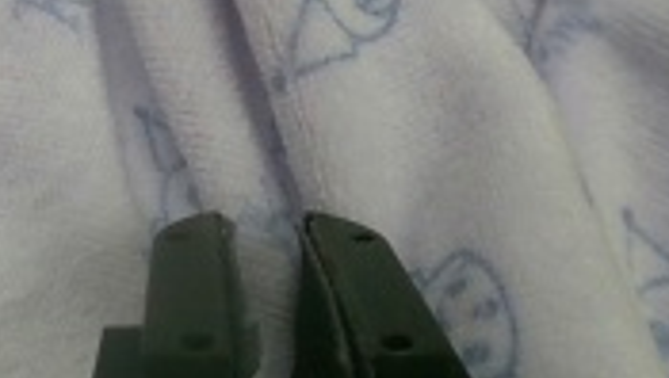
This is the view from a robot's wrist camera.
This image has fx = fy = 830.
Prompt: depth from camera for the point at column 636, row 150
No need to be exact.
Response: 16 centimetres

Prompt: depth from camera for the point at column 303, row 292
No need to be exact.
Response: 10 centimetres

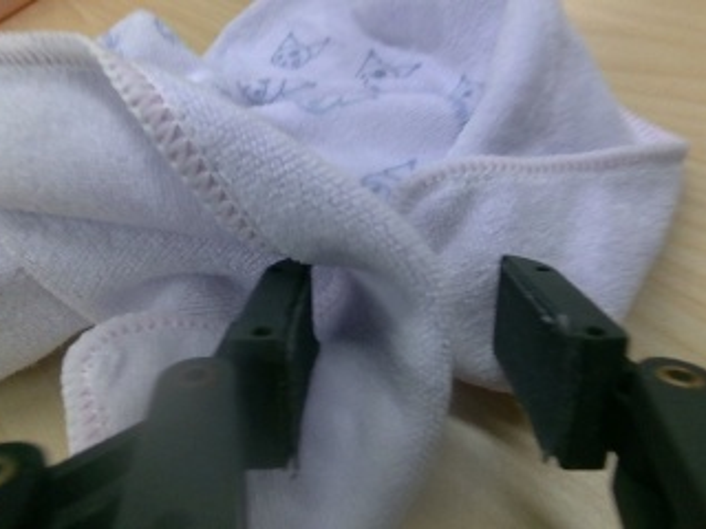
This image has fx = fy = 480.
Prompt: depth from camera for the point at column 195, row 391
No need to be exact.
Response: 6 centimetres

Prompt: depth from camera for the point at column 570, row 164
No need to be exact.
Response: 12 centimetres

